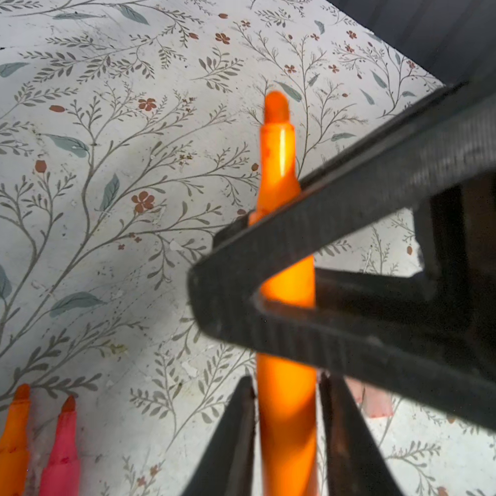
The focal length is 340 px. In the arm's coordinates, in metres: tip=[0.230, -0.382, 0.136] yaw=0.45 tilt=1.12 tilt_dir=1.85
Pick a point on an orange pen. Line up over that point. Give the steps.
Orange pen: pixel (284, 379)
Spot straight below the gripper: (286, 394)
Offset right in the image ≈ -0.005 m
Offset up in the image ≈ 0.001 m
Image right, in the arm's axes = (cos(yaw), sin(yaw)) = (cos(0.45), sin(0.45)) = (0.900, 0.435)
Image up, in the arm's axes = (-sin(yaw), cos(yaw)) = (-0.435, 0.900)
Move = offset right × image right + offset up × image up = -0.005 × (0.900, 0.435) + 0.001 × (-0.435, 0.900) = (-0.005, -0.001) m
New position = tip + move = (0.230, -0.382) + (-0.005, -0.001) = (0.225, -0.383) m
Length of the move = √((-0.005)² + (-0.001)²) = 0.005 m
Lined up already (within 0.02 m)? 0.005 < 0.02, so yes
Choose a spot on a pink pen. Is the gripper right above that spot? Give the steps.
Pink pen: pixel (61, 475)
Spot straight below the gripper: (286, 394)
Offset right in the image ≈ -0.068 m
Offset up in the image ≈ -0.017 m
Image right, in the arm's axes = (cos(yaw), sin(yaw)) = (cos(0.45), sin(0.45)) = (0.900, 0.435)
Image up, in the arm's axes = (-sin(yaw), cos(yaw)) = (-0.435, 0.900)
Move = offset right × image right + offset up × image up = -0.068 × (0.900, 0.435) + (-0.017) × (-0.435, 0.900) = (-0.054, -0.045) m
New position = tip + move = (0.230, -0.382) + (-0.054, -0.045) = (0.176, -0.427) m
Length of the move = √((-0.054)² + (-0.045)²) = 0.070 m
Lined up (within 0.02 m)? 0.070 ≥ 0.02, so no
